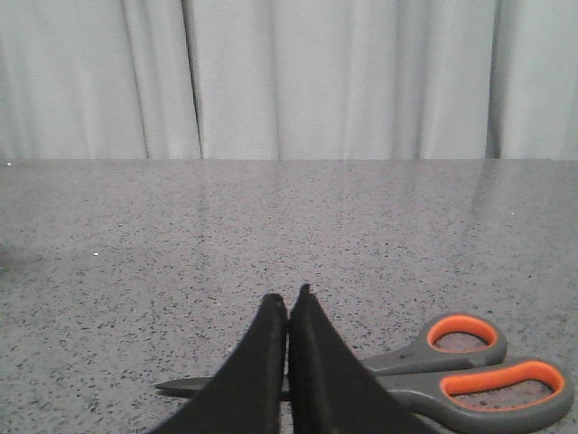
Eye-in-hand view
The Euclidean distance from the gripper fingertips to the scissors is 0.138m.
